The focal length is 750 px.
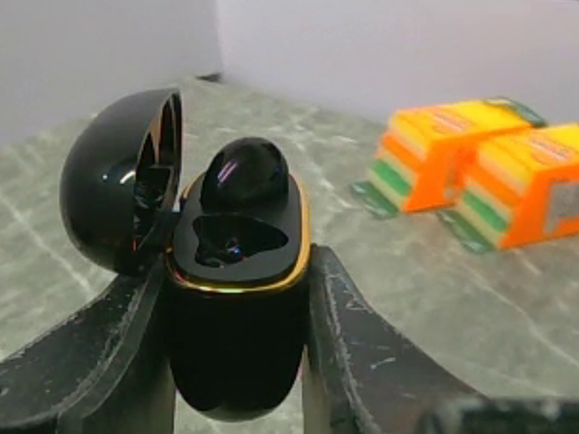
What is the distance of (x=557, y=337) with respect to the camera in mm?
505

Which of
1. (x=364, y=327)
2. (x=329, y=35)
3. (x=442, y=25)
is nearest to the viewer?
(x=364, y=327)

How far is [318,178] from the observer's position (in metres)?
0.723

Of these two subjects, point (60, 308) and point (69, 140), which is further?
point (69, 140)

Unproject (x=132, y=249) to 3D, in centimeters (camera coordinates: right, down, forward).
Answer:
(-2.3, 0.5, 11.2)

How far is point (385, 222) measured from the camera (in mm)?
644

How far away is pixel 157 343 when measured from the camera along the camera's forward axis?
106 mm

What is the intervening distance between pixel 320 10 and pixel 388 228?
0.359 meters

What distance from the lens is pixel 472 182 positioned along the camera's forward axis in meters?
0.635

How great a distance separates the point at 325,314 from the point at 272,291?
0.013 meters

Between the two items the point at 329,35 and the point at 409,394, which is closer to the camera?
the point at 409,394

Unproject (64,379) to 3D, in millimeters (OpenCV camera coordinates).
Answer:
(-24, 17, 81)

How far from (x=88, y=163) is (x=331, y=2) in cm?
80.4

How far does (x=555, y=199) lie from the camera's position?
591 millimetres

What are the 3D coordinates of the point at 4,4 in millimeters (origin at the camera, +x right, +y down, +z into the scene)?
(-296, -221, 759)

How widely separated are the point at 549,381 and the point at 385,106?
480 millimetres

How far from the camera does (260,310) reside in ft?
0.382

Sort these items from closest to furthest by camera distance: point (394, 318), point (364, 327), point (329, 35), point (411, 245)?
point (364, 327), point (394, 318), point (411, 245), point (329, 35)

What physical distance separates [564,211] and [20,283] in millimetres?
433

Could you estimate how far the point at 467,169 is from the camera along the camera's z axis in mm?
642

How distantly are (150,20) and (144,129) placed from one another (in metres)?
0.847

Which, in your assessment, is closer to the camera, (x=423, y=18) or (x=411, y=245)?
(x=411, y=245)

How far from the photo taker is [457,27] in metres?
0.785
